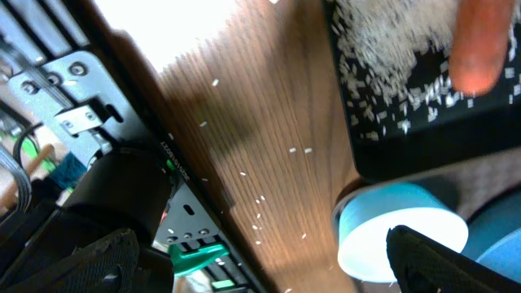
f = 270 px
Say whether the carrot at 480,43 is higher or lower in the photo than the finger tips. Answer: higher
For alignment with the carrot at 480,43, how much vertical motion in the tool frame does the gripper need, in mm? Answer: 59 up
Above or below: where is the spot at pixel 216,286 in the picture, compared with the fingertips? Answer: below
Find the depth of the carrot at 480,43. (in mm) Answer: 157
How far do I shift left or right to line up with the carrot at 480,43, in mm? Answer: 132 to the right
